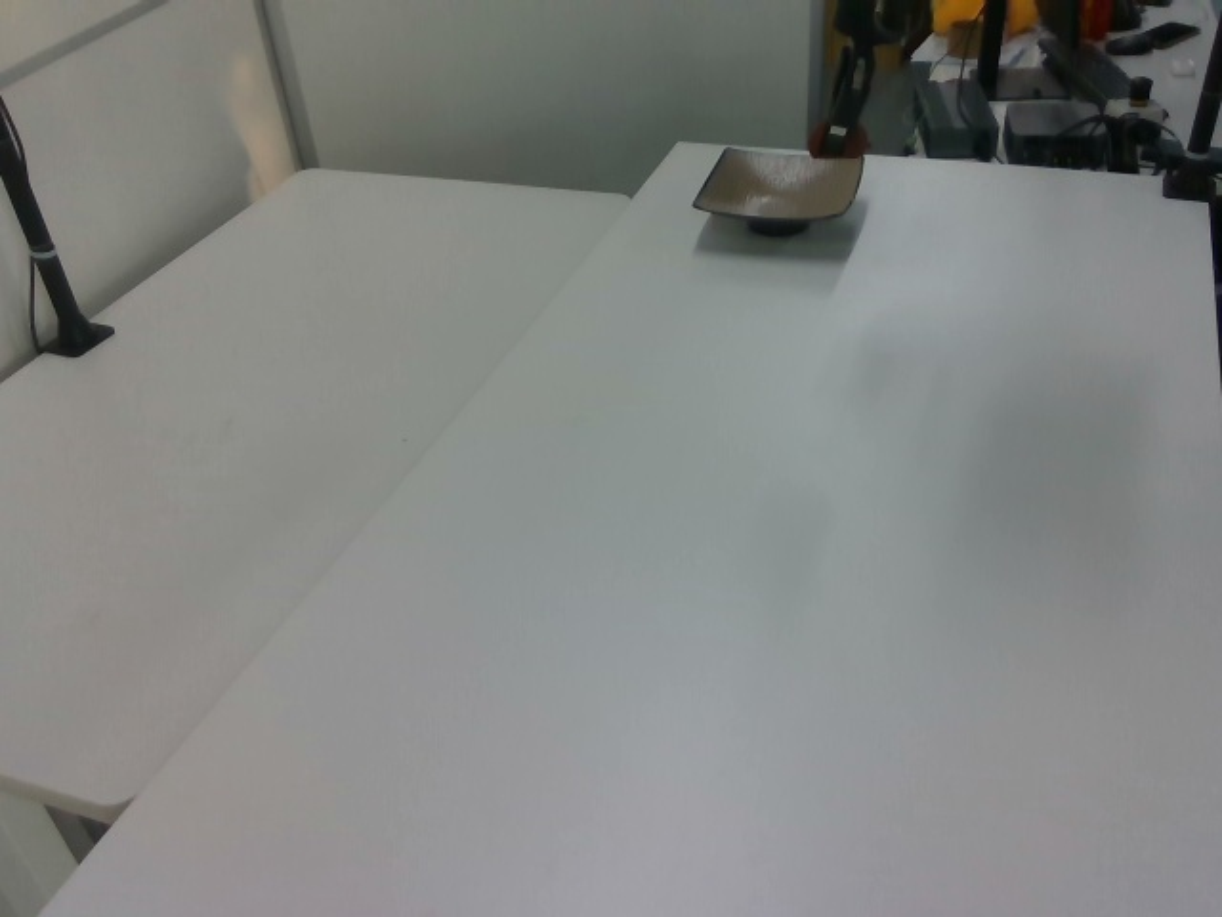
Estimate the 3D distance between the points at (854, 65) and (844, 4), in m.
0.06
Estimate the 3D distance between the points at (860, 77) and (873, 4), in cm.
6.9
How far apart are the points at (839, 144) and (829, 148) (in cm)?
1.1
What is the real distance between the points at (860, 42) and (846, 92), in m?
0.05
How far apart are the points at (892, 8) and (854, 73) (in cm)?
7.0
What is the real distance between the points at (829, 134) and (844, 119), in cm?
3.8
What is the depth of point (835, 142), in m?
1.25
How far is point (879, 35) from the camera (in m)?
1.16
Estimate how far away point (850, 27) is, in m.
1.17
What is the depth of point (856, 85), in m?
1.17
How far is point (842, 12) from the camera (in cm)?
116.9
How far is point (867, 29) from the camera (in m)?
1.16
